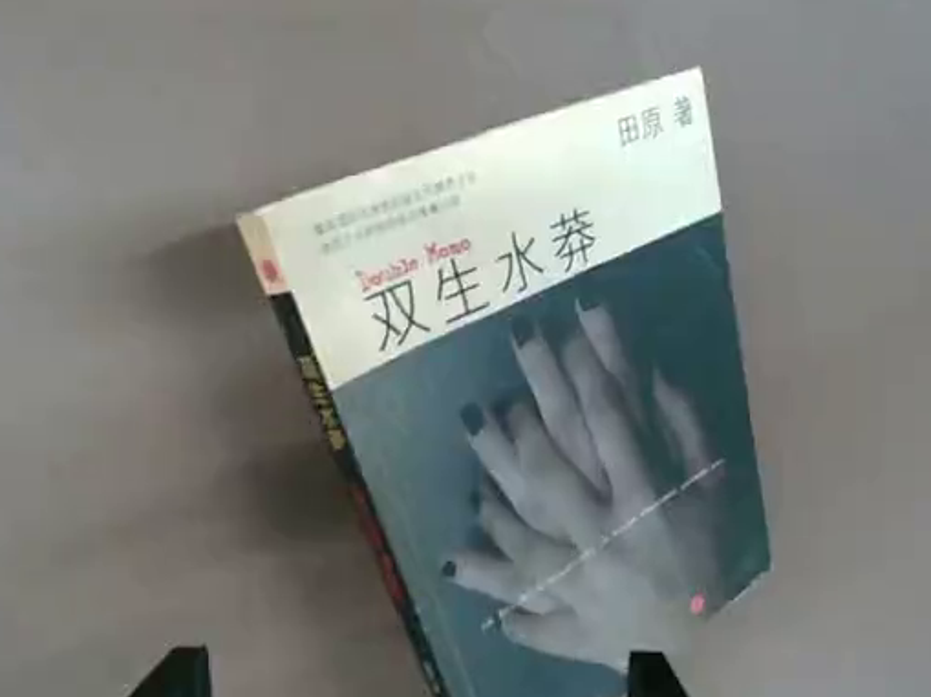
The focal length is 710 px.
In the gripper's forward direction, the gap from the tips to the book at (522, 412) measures 0.082 m.
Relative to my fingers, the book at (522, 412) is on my right.
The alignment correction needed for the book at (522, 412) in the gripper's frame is 0.027 m right and 0.047 m up.
